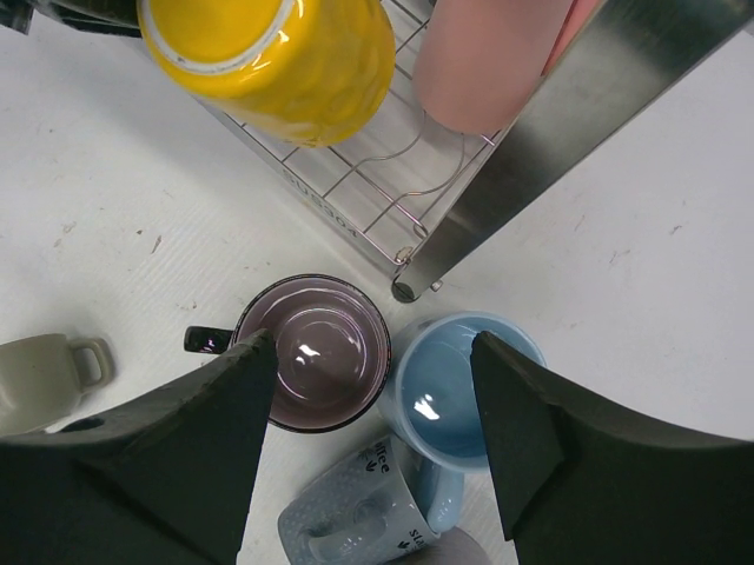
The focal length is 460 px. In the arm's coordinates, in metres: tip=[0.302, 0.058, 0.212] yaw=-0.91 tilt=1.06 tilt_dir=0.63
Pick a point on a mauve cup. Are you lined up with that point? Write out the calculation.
Mauve cup: at (328, 328)
Going straight down, the gripper lands at: (361, 356)
Offset right in the picture ≈ -0.024 m
Offset up in the picture ≈ 0.018 m
Picture right, in the arm's axes = (cos(yaw), sin(yaw)) = (cos(-0.91), sin(-0.91)) = (0.614, -0.790)
Picture up, in the arm's axes = (-sin(yaw), cos(yaw)) = (0.790, 0.614)
Move = offset right × picture right + offset up × picture up = -0.024 × (0.614, -0.790) + 0.018 × (0.790, 0.614) = (-0.001, 0.030) m
New position = tip + move = (0.302, 0.058) + (-0.001, 0.030) = (0.301, 0.088) m
Length of the move = √((-0.001)² + 0.030²) = 0.030 m
Lined up (within 0.02 m)? 0.030 ≥ 0.02, so no
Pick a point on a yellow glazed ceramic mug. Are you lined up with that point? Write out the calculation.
Yellow glazed ceramic mug: at (299, 70)
Going straight down, the gripper lands at: (361, 356)
Offset right in the picture ≈ -0.028 m
Offset up in the picture ≈ 0.103 m
Picture right, in the arm's axes = (cos(yaw), sin(yaw)) = (cos(-0.91), sin(-0.91)) = (0.614, -0.790)
Picture up, in the arm's axes = (-sin(yaw), cos(yaw)) = (0.790, 0.614)
Move = offset right × picture right + offset up × picture up = -0.028 × (0.614, -0.790) + 0.103 × (0.790, 0.614) = (0.064, 0.085) m
New position = tip + move = (0.302, 0.058) + (0.064, 0.085) = (0.366, 0.143) m
Length of the move = √(0.064² + 0.085²) = 0.106 m
Lined up (within 0.02 m)? 0.106 ≥ 0.02, so no
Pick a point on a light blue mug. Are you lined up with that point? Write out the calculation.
Light blue mug: at (428, 400)
Going straight down, the gripper lands at: (361, 356)
Offset right in the picture ≈ 0.041 m
Offset up in the picture ≈ -0.029 m
Picture right, in the arm's axes = (cos(yaw), sin(yaw)) = (cos(-0.91), sin(-0.91)) = (0.614, -0.790)
Picture up, in the arm's axes = (-sin(yaw), cos(yaw)) = (0.790, 0.614)
Move = offset right × picture right + offset up × picture up = 0.041 × (0.614, -0.790) + (-0.029) × (0.790, 0.614) = (0.002, -0.050) m
New position = tip + move = (0.302, 0.058) + (0.002, -0.050) = (0.304, 0.008) m
Length of the move = √(0.002² + (-0.050)²) = 0.050 m
Lined up (within 0.02 m)? 0.050 ≥ 0.02, so no
